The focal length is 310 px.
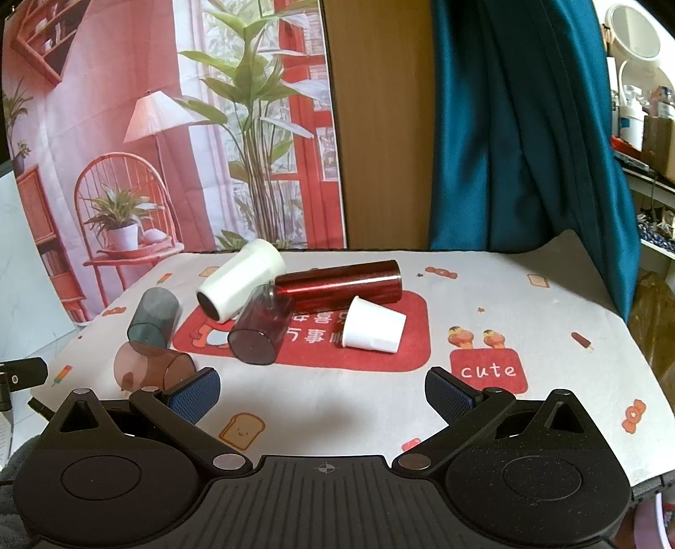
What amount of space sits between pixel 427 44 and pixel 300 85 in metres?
0.33

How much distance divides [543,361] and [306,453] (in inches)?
11.38

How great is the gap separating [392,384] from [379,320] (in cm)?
7.2

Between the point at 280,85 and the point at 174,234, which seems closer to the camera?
the point at 280,85

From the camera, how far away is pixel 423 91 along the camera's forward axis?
0.46m

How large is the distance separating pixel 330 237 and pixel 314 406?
586 millimetres

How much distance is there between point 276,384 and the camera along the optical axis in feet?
1.12

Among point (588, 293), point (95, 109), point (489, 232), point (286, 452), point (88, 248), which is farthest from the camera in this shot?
point (88, 248)

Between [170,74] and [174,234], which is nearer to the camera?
[170,74]

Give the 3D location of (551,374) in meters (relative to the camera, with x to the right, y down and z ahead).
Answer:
(0.260, 0.092, 0.287)

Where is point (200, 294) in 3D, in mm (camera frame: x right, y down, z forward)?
(-181, 0, 429)

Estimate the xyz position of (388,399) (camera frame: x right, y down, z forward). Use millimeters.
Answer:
(64, 107, 306)

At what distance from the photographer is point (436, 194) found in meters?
0.53

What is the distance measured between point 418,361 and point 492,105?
402mm

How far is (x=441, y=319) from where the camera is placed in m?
0.40

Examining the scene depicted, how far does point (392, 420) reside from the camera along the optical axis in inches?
11.18

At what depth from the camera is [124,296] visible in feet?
1.84

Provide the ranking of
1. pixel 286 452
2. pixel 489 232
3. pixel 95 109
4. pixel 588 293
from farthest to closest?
pixel 95 109 > pixel 489 232 > pixel 588 293 > pixel 286 452

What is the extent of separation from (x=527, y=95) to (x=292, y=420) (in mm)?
526

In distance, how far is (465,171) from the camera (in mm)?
472

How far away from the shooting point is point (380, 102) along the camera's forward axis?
0.54 meters

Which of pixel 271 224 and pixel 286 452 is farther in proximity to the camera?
pixel 271 224

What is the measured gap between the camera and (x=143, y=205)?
775mm
